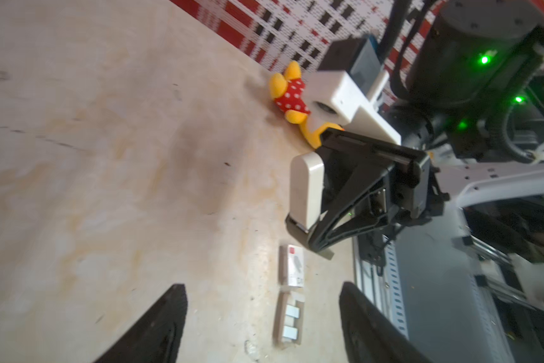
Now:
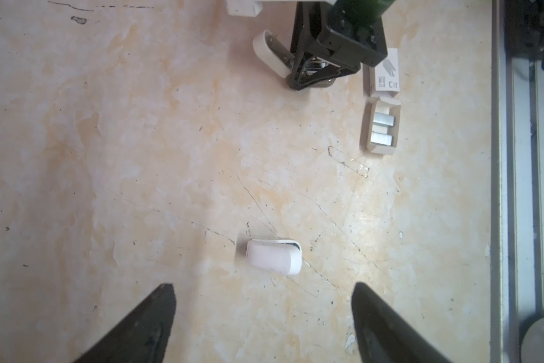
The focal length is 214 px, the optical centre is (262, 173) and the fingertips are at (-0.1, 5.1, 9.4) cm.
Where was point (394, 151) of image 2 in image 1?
[298, 344]
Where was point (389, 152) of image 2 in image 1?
[294, 345]
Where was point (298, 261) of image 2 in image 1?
out of view
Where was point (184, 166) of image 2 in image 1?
out of view
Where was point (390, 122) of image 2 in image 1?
[296, 313]
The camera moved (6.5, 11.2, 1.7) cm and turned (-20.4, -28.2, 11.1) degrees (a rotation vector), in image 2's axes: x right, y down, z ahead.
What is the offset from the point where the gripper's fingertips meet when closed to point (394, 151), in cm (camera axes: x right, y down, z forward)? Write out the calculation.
Match in image 1: (298, 344)
Lens distortion: small, but non-square pixels can throw off triangulation
Estimated depth ≈ 25.8 cm
Right of the camera ≈ 15.8 cm
Down from the camera ≈ -2.5 cm
Offset = (right, down, depth) - fingertips = (15.8, -2.5, 25.8) - (-0.1, 5.1, 9.4) = (15.9, -7.6, 16.4) cm
Between the fingers? no
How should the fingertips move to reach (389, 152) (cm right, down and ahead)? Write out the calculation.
Match in image 1: (294, 345)
Lens distortion: small, but non-square pixels can throw off triangulation
Estimated depth ≈ 26.0 cm
Right of the camera ≈ 15.4 cm
Down from the camera ≈ -2.4 cm
Offset = (right, down, depth) - fingertips = (15.4, -2.4, 26.0) - (-0.1, 5.1, 9.4) = (15.5, -7.5, 16.6) cm
Between the fingers? no
